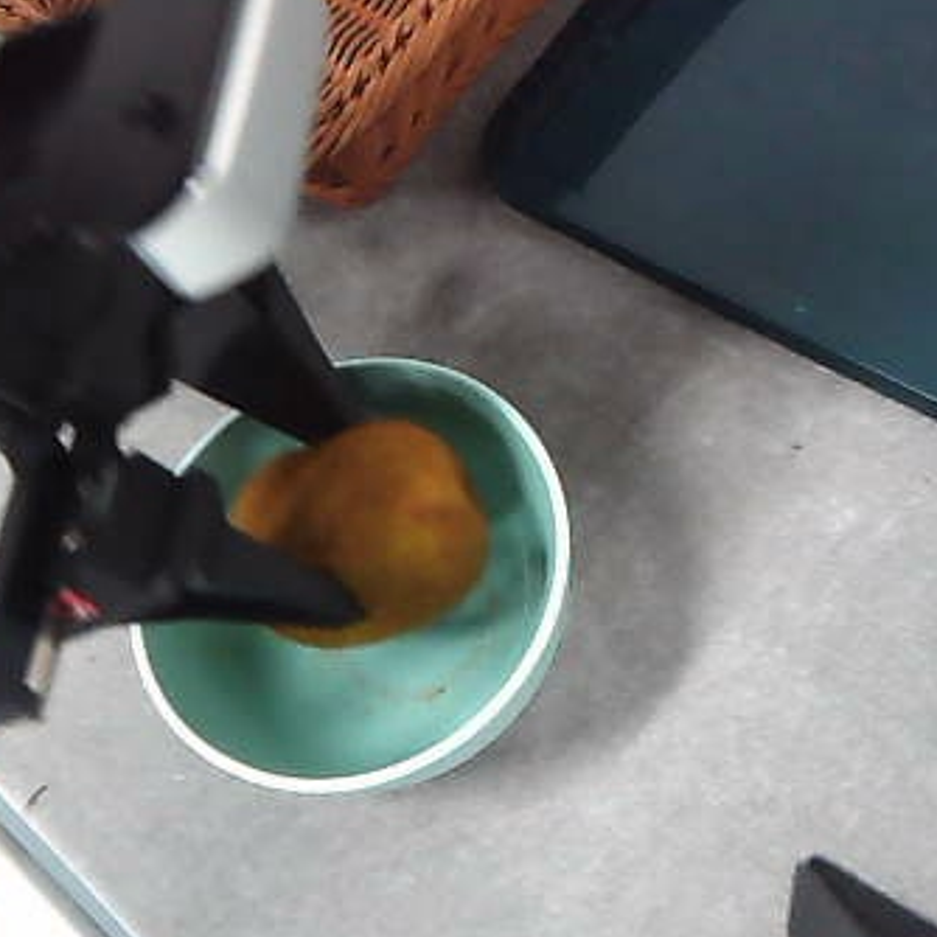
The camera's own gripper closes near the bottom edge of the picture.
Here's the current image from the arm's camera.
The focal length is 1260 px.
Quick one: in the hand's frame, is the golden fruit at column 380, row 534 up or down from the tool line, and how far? down: 0.022 metres
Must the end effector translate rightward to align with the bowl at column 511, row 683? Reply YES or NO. YES
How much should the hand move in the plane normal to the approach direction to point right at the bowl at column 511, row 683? right: 0.028 metres, down: 0.051 metres
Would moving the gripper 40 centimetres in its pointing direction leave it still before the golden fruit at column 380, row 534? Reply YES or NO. NO
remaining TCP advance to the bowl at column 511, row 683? 0.160 metres
